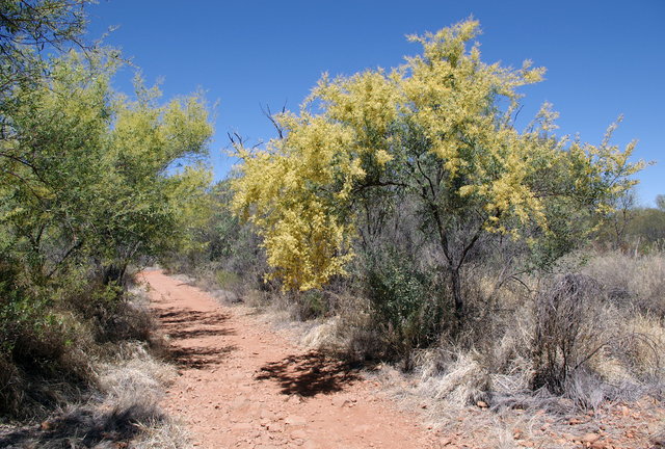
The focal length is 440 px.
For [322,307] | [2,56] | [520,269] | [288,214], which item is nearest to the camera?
[2,56]

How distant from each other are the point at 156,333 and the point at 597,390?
8.01 meters

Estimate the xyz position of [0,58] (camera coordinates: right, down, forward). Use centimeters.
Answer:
(-337, -168, 449)

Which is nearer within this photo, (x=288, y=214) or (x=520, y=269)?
(x=288, y=214)

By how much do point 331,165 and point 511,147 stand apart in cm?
255

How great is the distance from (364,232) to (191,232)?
5.04 meters

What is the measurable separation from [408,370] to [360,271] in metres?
1.82

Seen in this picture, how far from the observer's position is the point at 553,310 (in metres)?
5.27

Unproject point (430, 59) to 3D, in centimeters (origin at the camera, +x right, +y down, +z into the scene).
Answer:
(165, -277, 743)

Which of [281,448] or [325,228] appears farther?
[325,228]

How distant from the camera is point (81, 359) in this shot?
20.1 feet

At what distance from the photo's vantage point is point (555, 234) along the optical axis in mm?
6832

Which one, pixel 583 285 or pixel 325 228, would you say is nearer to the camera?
pixel 583 285

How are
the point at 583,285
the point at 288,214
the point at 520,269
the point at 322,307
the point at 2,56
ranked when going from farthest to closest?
the point at 322,307
the point at 520,269
the point at 288,214
the point at 583,285
the point at 2,56

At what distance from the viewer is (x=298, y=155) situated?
22.7ft

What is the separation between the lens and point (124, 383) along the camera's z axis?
20.7 ft

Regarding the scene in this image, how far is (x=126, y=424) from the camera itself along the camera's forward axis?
5012 millimetres

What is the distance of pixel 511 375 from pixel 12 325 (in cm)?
603

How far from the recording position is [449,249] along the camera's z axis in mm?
8039

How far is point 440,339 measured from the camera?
684cm

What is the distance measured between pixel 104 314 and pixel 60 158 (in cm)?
348

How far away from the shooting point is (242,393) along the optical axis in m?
6.83

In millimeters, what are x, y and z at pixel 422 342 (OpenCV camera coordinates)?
(1441, 1891, 7094)
